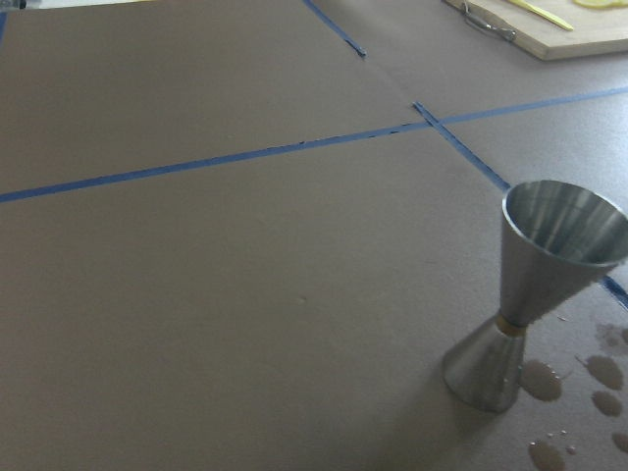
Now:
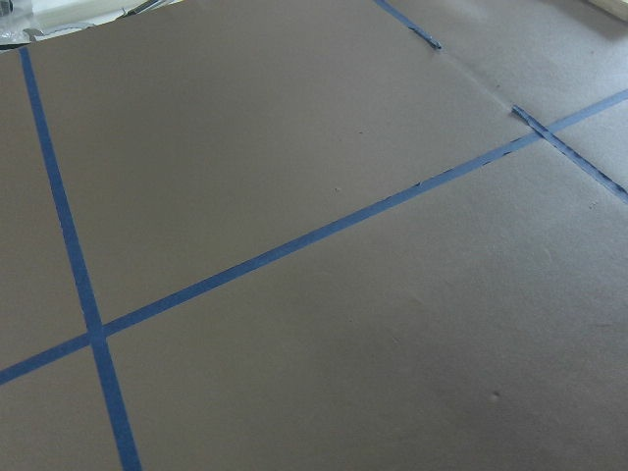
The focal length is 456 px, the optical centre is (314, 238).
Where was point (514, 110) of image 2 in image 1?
[414, 105]
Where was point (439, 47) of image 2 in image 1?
[364, 56]
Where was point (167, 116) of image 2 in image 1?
[104, 70]
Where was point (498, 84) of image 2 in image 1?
[408, 86]
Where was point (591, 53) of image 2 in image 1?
[501, 76]
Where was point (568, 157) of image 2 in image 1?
[449, 142]
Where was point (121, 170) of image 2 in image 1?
[43, 100]
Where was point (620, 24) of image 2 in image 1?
[536, 61]
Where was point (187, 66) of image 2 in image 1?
[139, 41]
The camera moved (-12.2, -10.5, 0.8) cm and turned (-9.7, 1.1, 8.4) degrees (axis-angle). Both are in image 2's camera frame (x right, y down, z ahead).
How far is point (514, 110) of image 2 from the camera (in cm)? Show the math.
Match in image 1: (414, 105)
Lens distortion: small
Corrected for the turn = (414, 105) rotated by (9.7, -1.1, -8.4) degrees = (384, 3)
Parallax in x = 384 - 514 = -130 px
Pixels from centre = 384 - 314 = 70 px
Depth = (focal length × move right - pixels from centre × move ahead) / parallax = (456 × (-12.2) - 70 × 0.8) / (-130) = (-5563.2 - 56) / (-130) = -5619.2 / (-130) = 43.2 cm
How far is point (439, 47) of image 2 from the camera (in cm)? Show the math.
Match in image 1: (364, 56)
Lens distortion: small
Corrected for the turn = (364, 56) rotated by (9.7, -1.1, -8.4) degrees = (324, -46)
Parallax in x = 324 - 439 = -115 px
Pixels from centre = 324 - 314 = 10 px
Depth = (focal length × move right - pixels from centre × move ahead) / parallax = (456 × (-12.2) - 10 × 0.8) / (-115) = (-5563.2 - 8) / (-115) = -5571.2 / (-115) = 48.4 cm
